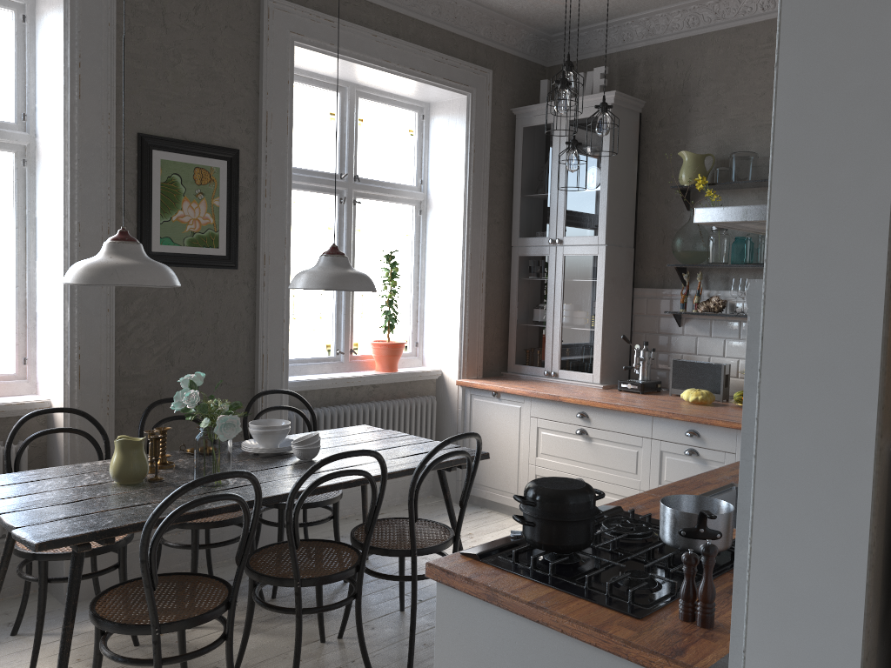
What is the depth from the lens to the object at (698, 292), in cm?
484.3
